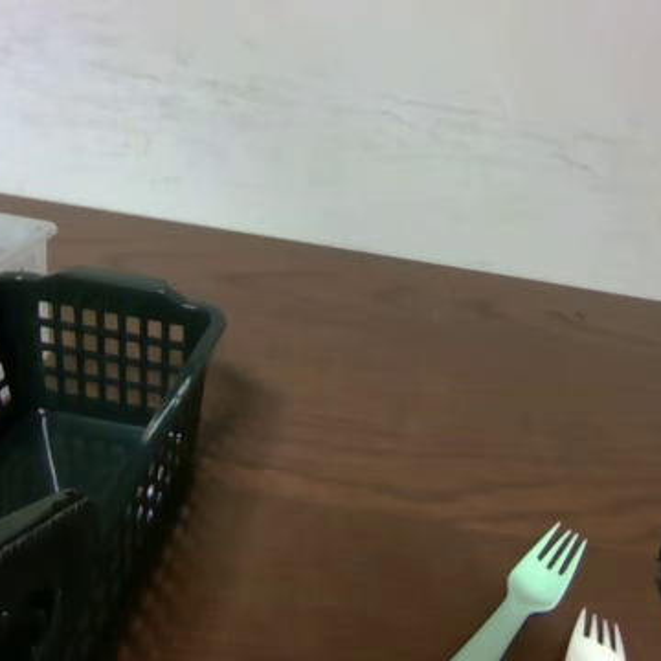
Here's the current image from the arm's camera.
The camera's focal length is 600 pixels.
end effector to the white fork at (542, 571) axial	14.7 centimeters.
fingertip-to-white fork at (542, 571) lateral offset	Right by 8.2 centimeters.
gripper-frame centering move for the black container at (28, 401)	Left by 19.6 centimeters, down by 10.4 centimeters.
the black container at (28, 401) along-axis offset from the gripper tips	21.1 centimeters.
